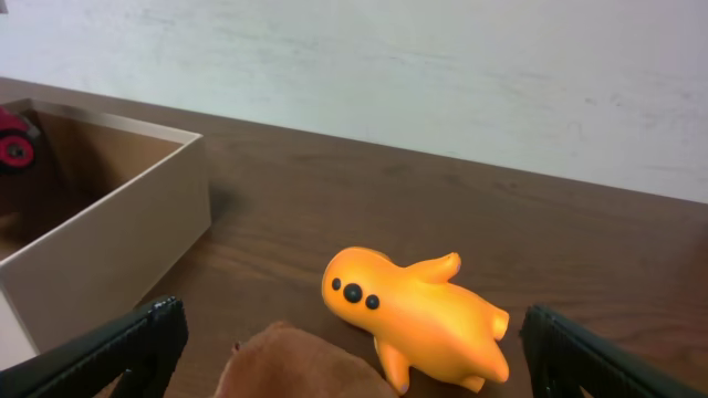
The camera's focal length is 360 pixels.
If the image gets a direction arrow showing which way the gripper must move to reach the orange toy at pixel (434,324), does it point right or left?

right

Which way should the gripper move sideways to bump into the orange toy at pixel (434,324), right or left, from the camera's view?

right

